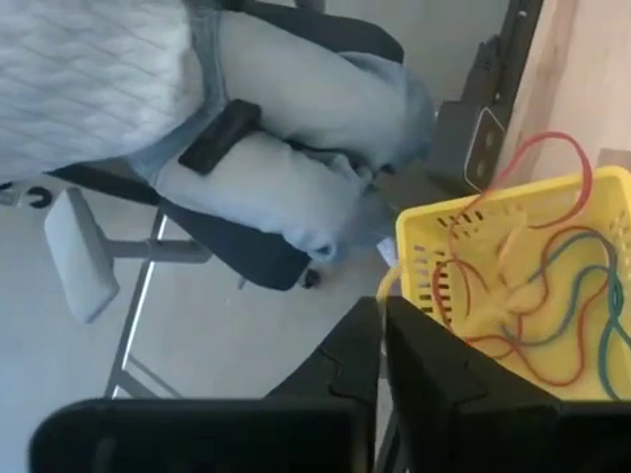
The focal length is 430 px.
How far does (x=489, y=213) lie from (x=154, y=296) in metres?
1.70

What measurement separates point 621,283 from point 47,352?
2477 mm

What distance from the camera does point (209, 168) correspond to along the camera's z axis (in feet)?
2.25

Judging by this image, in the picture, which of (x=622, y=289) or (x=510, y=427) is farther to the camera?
(x=622, y=289)

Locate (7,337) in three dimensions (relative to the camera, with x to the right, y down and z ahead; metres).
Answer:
(-1.678, 0.549, 2.404)

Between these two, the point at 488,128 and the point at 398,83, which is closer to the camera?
the point at 488,128

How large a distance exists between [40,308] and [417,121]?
232.4 cm

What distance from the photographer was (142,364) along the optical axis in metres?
1.72

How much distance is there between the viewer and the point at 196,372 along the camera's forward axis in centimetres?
153.3

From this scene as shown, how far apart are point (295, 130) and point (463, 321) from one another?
1.557 feet

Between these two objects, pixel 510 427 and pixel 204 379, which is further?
pixel 204 379

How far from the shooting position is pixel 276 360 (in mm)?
1330

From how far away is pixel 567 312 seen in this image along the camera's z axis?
22.6cm

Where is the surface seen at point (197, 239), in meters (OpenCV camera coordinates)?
(-0.219, 0.006, 0.814)

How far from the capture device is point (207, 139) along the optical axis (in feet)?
2.24

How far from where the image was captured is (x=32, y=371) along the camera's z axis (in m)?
2.20

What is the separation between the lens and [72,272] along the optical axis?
733 mm

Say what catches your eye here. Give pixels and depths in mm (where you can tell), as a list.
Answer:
- yellow bin [534, 297]: 236 mm
- person [182, 107]
